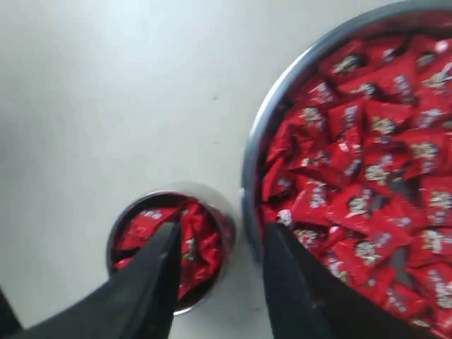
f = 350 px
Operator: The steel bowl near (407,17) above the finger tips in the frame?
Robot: Yes
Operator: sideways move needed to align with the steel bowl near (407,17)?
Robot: 12 centimetres right
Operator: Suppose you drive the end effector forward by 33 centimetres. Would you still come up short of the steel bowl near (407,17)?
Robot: No
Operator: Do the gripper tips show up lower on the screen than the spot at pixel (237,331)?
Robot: No
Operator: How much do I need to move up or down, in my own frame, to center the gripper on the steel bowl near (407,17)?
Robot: 8 centimetres up
